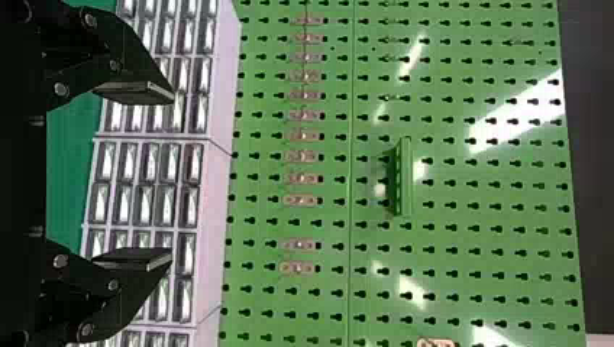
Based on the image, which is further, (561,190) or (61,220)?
(561,190)

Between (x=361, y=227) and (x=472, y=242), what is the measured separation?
0.808 ft

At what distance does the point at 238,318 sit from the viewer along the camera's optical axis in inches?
26.74

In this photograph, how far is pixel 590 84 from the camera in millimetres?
798

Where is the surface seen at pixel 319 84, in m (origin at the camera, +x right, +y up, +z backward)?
(0.026, 0.221, -0.751)

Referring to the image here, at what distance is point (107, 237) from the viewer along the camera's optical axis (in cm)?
55.6

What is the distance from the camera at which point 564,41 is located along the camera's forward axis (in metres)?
0.819

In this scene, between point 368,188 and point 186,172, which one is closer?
point 186,172

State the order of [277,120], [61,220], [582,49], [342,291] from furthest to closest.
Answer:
1. [582,49]
2. [277,120]
3. [342,291]
4. [61,220]

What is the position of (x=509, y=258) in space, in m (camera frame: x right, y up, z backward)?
(0.438, -0.179, -0.676)

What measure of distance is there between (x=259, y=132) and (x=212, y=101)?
16.4 centimetres

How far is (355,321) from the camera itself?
2.192 feet

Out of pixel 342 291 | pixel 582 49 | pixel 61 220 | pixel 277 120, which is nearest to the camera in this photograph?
pixel 61 220

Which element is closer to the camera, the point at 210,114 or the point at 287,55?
the point at 210,114

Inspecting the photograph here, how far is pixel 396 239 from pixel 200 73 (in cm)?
53.3

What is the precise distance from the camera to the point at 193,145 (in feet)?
1.882

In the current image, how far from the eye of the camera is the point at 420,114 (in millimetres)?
730

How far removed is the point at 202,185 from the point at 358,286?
0.392 meters

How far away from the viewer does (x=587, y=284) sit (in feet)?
2.414

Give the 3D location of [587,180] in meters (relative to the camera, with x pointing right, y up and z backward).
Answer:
(0.690, -0.009, -0.765)

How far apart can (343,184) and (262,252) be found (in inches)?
9.34

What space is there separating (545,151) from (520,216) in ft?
0.537

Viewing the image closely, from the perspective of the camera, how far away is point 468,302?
2.184 feet
